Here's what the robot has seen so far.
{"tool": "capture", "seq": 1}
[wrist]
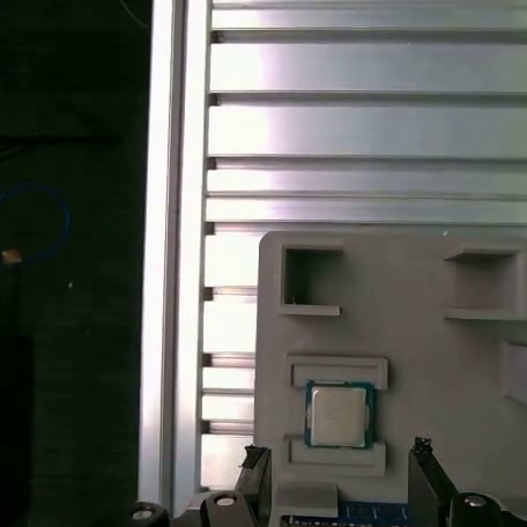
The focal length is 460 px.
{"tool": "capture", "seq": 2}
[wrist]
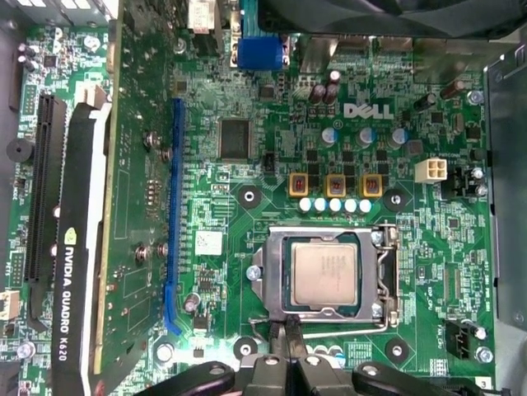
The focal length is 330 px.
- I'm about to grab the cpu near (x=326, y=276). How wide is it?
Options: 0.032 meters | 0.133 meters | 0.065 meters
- 0.032 meters
